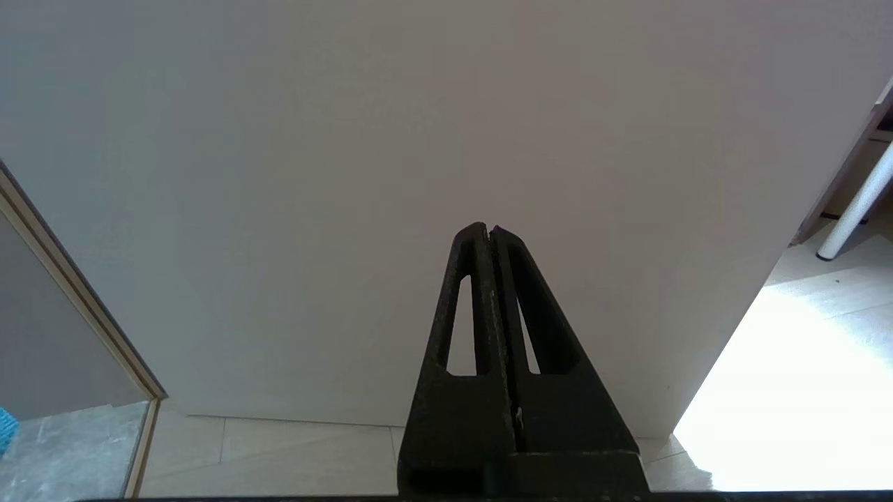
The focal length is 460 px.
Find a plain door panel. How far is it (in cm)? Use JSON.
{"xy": [418, 140], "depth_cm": 47.8}
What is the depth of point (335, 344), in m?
0.718
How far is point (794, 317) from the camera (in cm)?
108.3
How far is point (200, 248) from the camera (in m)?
0.599
